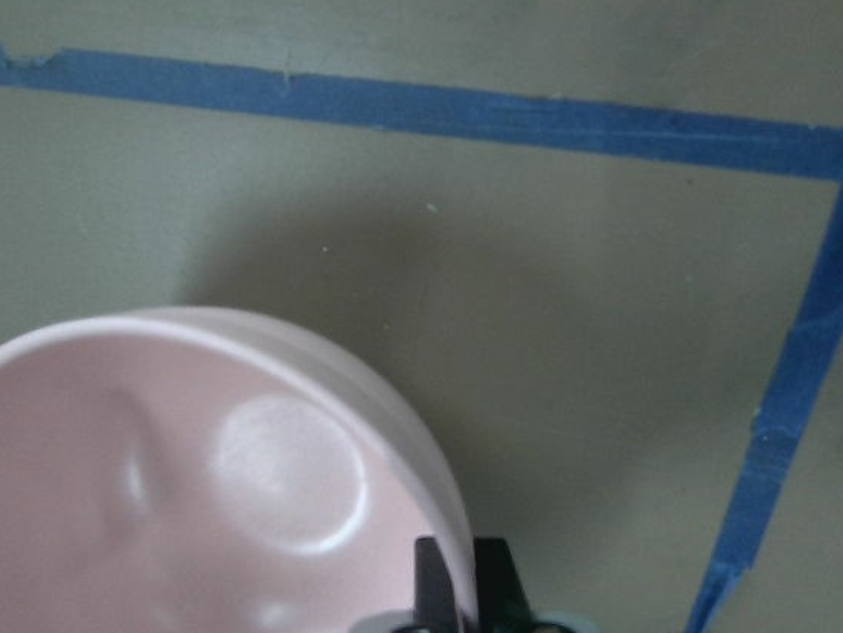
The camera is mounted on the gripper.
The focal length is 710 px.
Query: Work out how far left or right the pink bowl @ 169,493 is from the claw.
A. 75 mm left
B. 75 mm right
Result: A. 75 mm left
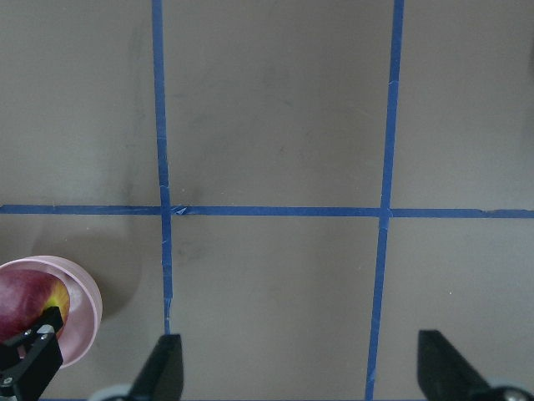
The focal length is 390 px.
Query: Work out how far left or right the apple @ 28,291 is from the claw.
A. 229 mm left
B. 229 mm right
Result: A. 229 mm left
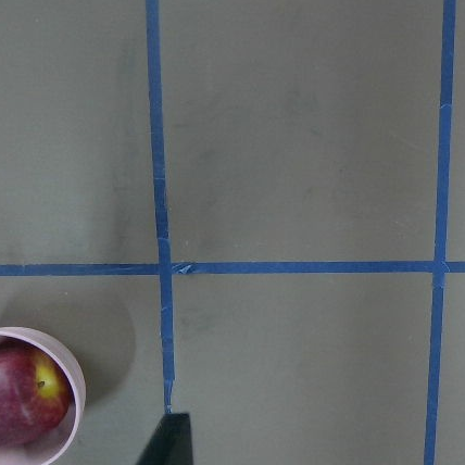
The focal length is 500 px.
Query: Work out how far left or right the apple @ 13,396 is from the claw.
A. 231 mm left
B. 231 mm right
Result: A. 231 mm left
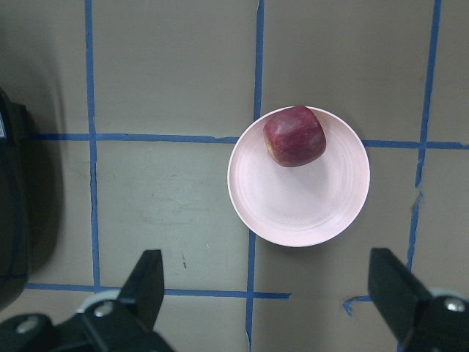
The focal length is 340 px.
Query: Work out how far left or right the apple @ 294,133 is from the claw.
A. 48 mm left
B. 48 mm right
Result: B. 48 mm right
